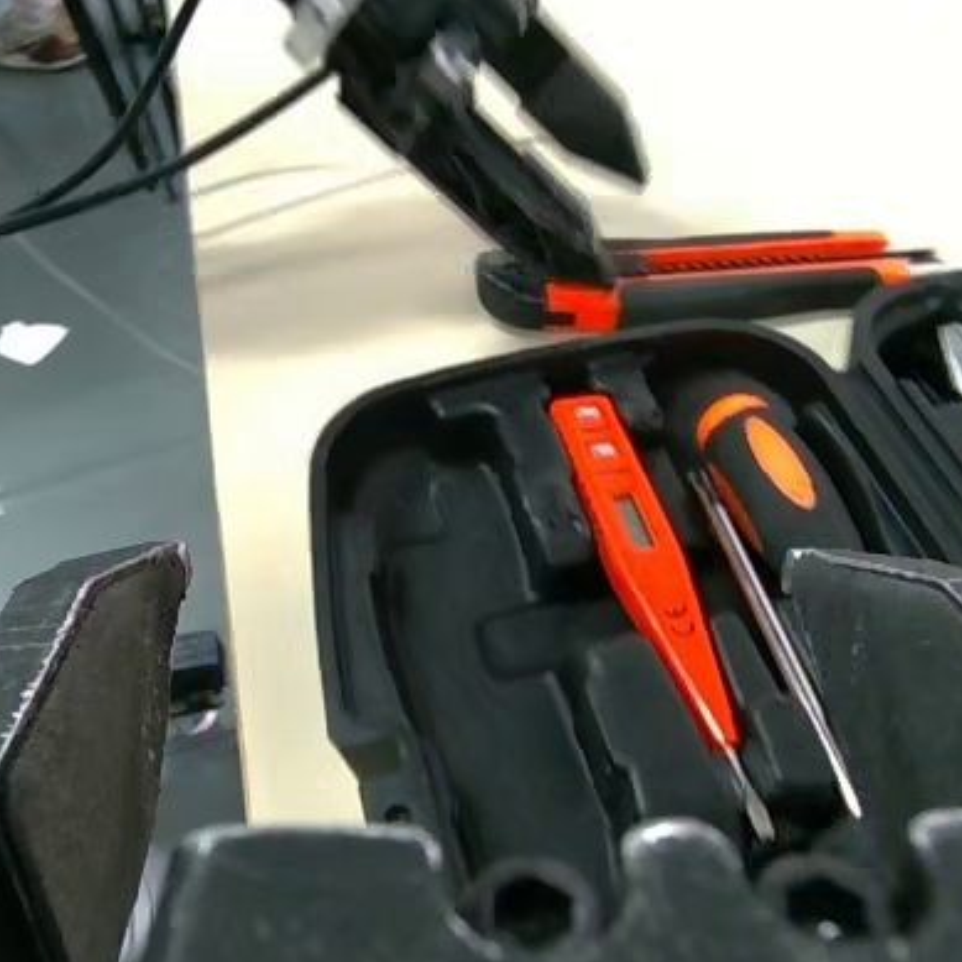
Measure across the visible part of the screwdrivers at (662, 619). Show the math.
True size ≈ 1.6 cm
Edge pixels: (639, 631), (702, 601)
Size in the image = √((702 − 639)² + (631 − 601)²) = 70 px
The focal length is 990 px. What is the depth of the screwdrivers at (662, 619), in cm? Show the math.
Distance = focal length × true size ÷ size in the image = 990 × 1.6 ÷ 70 = 22.6 cm
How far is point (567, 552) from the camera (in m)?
0.236
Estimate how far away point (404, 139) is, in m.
0.286
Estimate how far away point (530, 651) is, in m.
0.233
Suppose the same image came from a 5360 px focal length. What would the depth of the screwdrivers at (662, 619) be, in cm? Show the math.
Distance = focal length × true size ÷ size in the image = 5360 × 1.6 ÷ 70 = 122.5 cm
